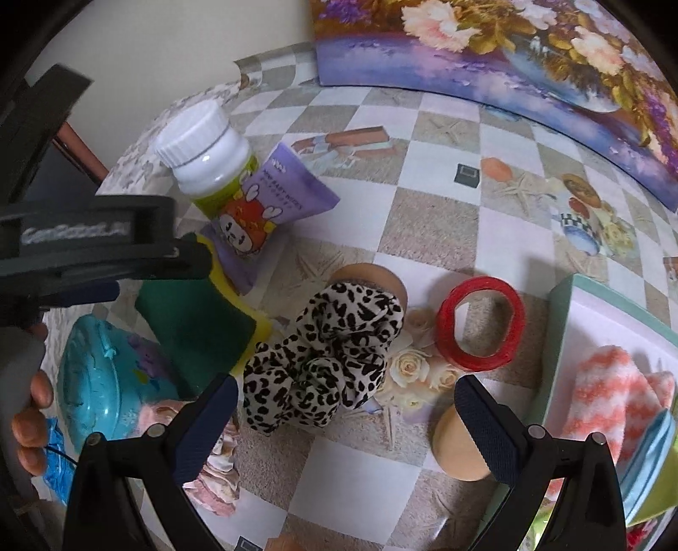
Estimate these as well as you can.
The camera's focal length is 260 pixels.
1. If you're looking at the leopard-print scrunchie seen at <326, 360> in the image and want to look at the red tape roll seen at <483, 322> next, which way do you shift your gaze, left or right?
right
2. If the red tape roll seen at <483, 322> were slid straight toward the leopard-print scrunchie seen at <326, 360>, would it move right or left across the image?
left
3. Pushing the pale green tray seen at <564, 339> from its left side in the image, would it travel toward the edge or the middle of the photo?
the edge
